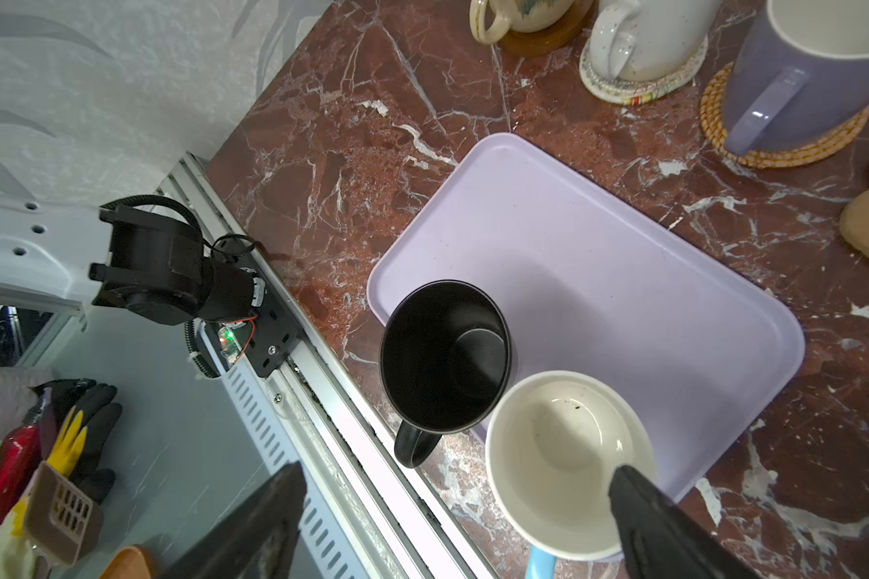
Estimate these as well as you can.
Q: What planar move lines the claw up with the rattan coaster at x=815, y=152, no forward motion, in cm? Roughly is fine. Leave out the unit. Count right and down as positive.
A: +28, -6
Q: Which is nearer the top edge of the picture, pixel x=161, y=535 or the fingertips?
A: the fingertips
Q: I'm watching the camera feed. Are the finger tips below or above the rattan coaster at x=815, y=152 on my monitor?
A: below
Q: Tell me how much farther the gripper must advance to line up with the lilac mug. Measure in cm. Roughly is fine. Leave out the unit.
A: 16
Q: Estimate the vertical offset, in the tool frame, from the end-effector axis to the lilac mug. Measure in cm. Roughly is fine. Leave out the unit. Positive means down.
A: -12
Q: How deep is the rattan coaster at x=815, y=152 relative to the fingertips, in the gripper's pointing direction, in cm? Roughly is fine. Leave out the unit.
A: 20
